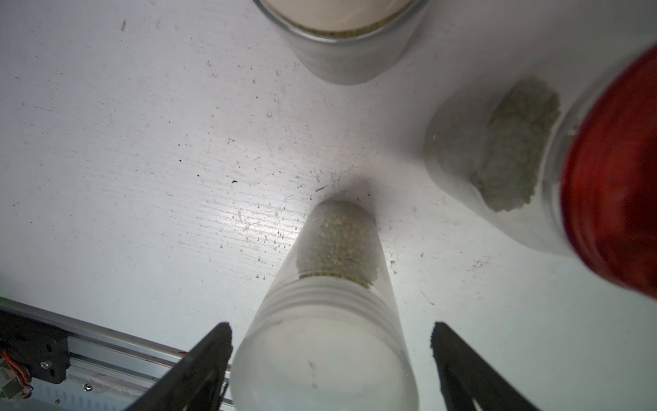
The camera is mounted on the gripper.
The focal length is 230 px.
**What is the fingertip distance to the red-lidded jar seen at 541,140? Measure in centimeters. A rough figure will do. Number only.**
9

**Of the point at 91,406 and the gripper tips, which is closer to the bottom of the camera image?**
the point at 91,406

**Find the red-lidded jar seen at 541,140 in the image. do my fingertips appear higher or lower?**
lower

